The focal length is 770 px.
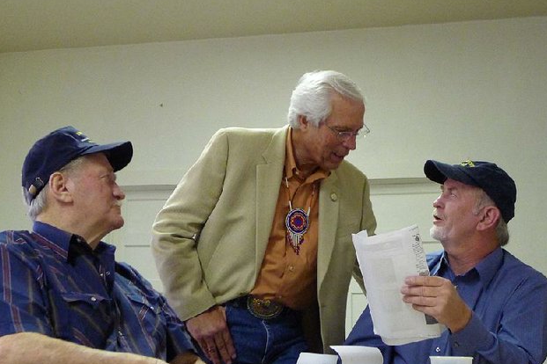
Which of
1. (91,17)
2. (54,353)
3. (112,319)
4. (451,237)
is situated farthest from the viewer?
(91,17)

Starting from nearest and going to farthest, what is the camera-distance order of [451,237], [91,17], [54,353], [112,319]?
[54,353], [112,319], [451,237], [91,17]

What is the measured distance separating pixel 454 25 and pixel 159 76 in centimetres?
212

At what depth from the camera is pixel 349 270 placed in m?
2.58

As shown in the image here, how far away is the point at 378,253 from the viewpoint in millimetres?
1735

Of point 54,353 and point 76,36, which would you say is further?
point 76,36

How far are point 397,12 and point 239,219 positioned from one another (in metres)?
3.03

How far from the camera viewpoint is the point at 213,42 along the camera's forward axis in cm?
564

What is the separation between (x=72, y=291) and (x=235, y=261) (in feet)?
2.52

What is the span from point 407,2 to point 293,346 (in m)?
3.12

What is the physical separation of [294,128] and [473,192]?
636 mm

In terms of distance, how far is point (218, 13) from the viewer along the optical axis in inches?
205

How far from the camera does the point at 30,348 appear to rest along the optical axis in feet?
4.92

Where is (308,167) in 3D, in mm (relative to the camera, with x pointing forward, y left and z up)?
(2644, -121, 50)

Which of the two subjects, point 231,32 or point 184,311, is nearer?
point 184,311

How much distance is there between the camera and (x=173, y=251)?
2.42 meters

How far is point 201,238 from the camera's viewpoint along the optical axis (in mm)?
2526

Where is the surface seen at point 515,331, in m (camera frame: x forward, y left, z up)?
(2.02, -0.64, -0.40)

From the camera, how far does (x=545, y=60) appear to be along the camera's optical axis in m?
5.09

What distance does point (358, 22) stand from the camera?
5.29 m

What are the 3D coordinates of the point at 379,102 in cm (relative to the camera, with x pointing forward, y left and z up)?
(528, -72, 54)

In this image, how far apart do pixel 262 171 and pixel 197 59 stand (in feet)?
10.6

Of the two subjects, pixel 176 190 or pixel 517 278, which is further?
pixel 176 190
